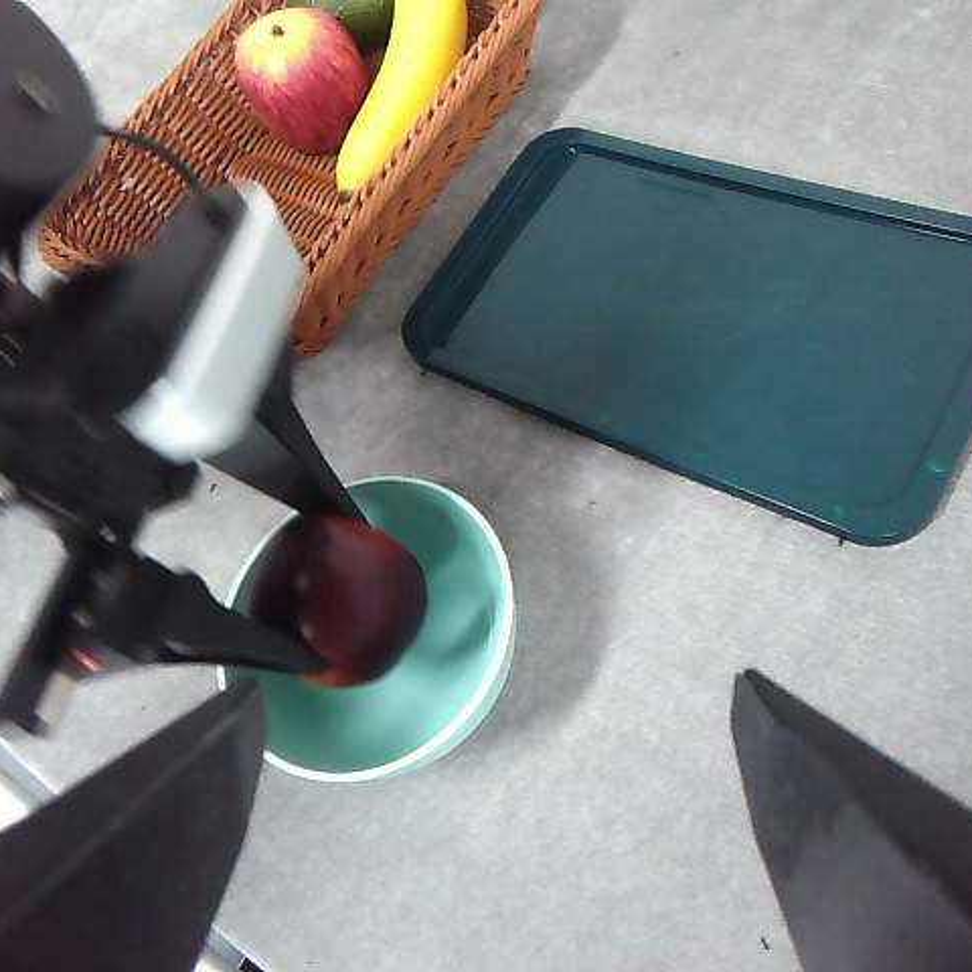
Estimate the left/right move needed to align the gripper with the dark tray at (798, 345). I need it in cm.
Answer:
Right 13.3 cm
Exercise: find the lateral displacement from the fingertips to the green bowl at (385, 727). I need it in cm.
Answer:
Left 4.6 cm
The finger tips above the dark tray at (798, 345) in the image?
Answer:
No
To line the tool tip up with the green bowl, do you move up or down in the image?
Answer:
Down
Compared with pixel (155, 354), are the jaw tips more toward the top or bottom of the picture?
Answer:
Bottom
